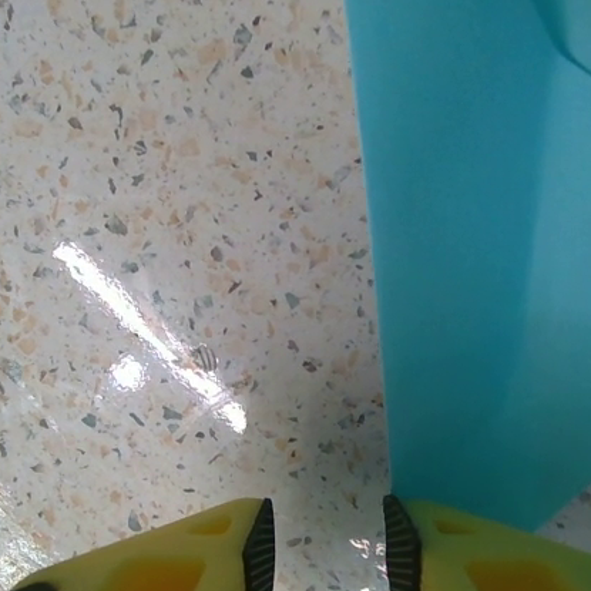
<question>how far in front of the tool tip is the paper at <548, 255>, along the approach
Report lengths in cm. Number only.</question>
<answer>1.9</answer>
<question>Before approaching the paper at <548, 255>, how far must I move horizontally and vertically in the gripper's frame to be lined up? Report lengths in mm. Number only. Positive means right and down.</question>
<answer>(36, -41)</answer>
